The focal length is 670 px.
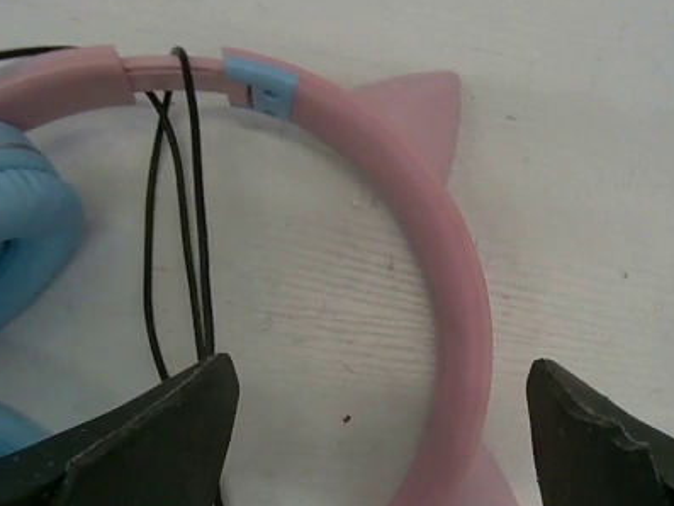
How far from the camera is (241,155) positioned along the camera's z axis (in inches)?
9.50

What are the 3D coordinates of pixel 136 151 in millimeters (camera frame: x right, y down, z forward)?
(-69, -35, 244)

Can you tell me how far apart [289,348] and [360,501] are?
0.184 feet

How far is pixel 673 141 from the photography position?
0.769 feet

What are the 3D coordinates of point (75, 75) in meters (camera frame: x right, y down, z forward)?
(-0.081, -0.055, 0.221)

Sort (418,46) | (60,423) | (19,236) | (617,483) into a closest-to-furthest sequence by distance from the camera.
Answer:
(617,483) → (19,236) → (60,423) → (418,46)

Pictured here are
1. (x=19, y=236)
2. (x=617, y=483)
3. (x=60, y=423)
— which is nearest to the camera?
(x=617, y=483)

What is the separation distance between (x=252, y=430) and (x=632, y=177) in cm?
16.1

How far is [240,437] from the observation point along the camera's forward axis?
222 millimetres

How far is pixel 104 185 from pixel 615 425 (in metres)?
0.195

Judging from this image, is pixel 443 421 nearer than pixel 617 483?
No

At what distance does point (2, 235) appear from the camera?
190 mm

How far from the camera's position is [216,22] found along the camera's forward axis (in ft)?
0.827

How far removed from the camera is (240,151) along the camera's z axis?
0.793ft

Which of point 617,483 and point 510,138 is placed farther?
point 510,138

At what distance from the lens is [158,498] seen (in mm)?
110

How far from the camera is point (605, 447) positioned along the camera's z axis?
0.304 ft

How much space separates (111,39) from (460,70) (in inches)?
4.96

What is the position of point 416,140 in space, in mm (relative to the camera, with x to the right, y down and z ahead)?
(29, -40, 238)

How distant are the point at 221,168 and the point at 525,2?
0.128m

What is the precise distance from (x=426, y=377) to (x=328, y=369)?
33 millimetres

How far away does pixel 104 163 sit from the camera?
24.3 cm

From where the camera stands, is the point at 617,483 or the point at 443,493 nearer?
the point at 617,483
